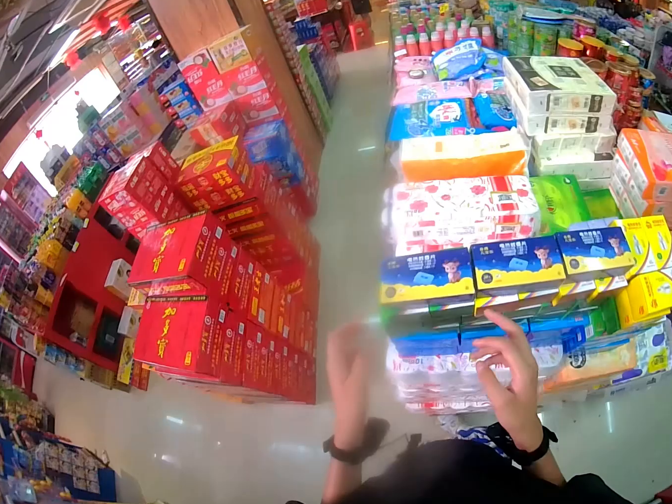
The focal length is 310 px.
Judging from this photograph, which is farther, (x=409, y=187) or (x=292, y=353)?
(x=292, y=353)

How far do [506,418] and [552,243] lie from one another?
25.4cm

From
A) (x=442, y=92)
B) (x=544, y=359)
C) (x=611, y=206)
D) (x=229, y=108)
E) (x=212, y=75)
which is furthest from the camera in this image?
(x=229, y=108)

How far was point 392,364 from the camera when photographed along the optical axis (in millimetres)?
662

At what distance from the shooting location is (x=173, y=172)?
1.354 m

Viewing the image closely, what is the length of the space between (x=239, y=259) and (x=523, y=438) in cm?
115.3

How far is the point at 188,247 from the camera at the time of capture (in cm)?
97.2

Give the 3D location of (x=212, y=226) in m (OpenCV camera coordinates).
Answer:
(-0.457, -0.093, 1.056)

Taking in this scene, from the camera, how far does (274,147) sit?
185.9cm

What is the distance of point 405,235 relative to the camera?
88.2cm

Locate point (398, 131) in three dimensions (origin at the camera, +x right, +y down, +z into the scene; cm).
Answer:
(26.7, -53.8, 126.1)

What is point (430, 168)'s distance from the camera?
2.992ft

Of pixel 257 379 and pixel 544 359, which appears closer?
pixel 544 359

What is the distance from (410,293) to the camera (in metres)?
0.399

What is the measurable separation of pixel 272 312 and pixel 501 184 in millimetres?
1094

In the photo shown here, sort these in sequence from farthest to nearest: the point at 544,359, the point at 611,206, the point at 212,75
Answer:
the point at 212,75, the point at 611,206, the point at 544,359

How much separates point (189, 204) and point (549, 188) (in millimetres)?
1564

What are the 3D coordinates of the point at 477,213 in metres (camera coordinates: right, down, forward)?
(0.399, -0.110, 0.793)

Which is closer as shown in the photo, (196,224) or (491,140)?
(491,140)

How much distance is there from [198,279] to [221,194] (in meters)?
0.522

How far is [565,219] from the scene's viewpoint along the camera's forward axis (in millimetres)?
773

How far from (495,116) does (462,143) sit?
0.397 meters

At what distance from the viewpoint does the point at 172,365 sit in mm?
894
